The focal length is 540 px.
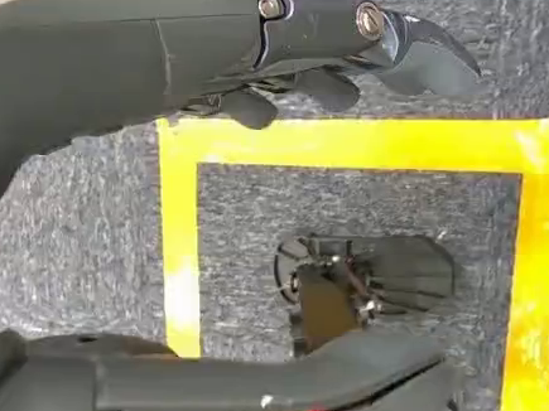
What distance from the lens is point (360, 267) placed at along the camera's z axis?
2.207 feet

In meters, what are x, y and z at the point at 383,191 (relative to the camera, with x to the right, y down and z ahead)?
(0.135, -0.018, 0.659)

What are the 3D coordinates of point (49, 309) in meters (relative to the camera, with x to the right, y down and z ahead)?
(-0.366, 0.172, 0.935)

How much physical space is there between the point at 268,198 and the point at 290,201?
0.110 ft

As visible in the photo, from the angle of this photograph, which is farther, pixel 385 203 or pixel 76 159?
pixel 76 159

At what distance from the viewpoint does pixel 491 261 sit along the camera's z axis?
612mm

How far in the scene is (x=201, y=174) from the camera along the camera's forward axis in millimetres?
775

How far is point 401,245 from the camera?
0.651m

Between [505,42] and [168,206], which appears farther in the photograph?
[168,206]

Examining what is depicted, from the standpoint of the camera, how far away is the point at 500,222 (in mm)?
603

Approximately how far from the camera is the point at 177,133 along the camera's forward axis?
0.785 metres

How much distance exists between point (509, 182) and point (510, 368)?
22.6 centimetres

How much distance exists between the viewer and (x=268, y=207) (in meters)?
0.734

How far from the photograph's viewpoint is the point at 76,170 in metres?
0.876

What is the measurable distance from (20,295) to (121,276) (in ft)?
0.708

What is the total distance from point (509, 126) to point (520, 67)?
0.066 meters

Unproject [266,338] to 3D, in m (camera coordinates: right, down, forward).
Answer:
(-0.009, 0.187, 0.762)

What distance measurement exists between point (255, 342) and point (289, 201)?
0.212 meters

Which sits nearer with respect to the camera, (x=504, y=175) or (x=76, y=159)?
(x=504, y=175)

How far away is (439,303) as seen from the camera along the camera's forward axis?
644 mm

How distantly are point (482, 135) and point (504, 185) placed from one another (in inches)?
2.49
